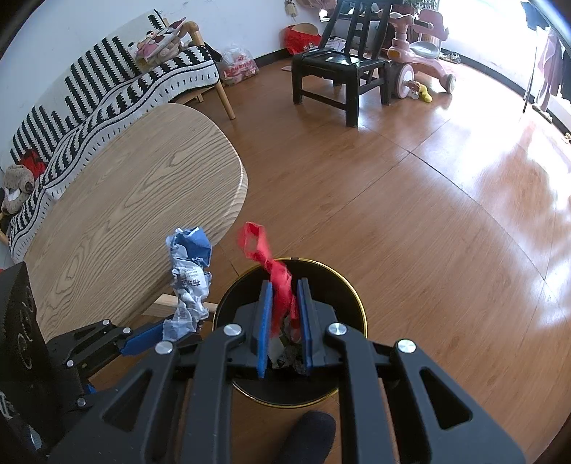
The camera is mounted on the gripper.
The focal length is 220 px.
The black chair near [339, 74] or the surface at [160, 146], which one's closer?
Going with the surface at [160, 146].

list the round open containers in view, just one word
bin

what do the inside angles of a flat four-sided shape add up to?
they add up to 360 degrees.

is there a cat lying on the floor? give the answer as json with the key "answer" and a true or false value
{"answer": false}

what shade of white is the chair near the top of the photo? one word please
black

